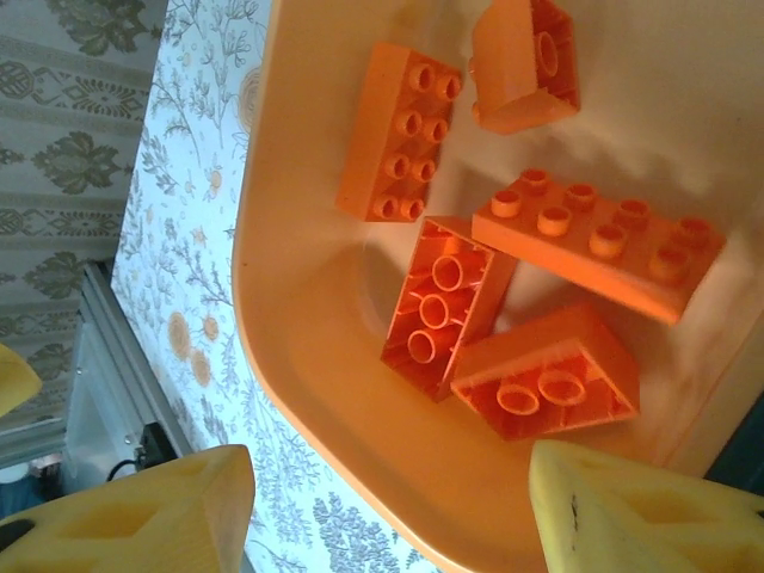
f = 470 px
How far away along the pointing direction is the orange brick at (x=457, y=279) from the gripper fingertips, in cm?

8.4

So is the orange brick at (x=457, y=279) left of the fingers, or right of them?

right

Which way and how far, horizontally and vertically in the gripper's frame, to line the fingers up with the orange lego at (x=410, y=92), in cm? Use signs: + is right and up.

0.8, 6.4

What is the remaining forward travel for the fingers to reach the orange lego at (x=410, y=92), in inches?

4.3

